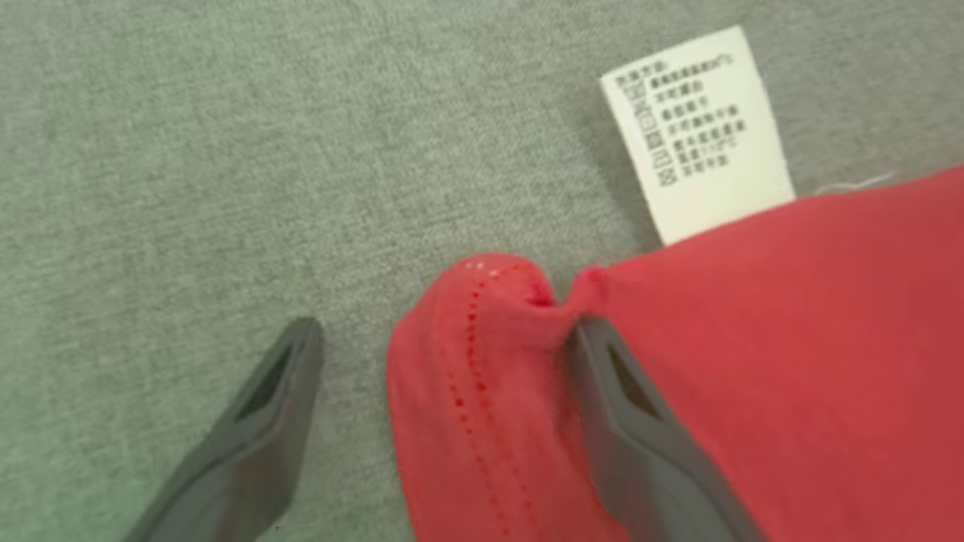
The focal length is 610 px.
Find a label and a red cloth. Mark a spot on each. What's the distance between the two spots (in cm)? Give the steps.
Label: at (700, 134), depth ~ 10.6 cm
Red cloth: at (897, 406), depth ~ 9.9 cm
Gap in the image plane ~ 5.6 cm
Depth gap = 10.6 - 9.9 = 0.7 cm
Total distance = sqrt(gap in the image plane**2 + depth gap**2) = sqrt(5.6**2 + 0.7**2) = 5.6 cm
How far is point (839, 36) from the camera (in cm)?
13.7
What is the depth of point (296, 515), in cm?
9.1
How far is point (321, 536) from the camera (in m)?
0.090
